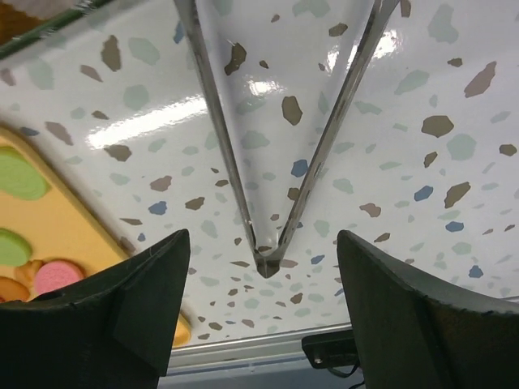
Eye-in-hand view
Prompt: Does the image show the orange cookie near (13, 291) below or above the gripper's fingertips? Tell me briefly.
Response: In the image, the orange cookie near (13, 291) is below the gripper's fingertips.

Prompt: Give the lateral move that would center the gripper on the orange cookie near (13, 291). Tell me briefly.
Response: Just about 262 mm left.

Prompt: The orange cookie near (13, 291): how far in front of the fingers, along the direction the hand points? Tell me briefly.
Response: 54 mm or so.

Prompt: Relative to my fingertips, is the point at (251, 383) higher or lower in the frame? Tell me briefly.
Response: The point at (251, 383) is lower in the frame.

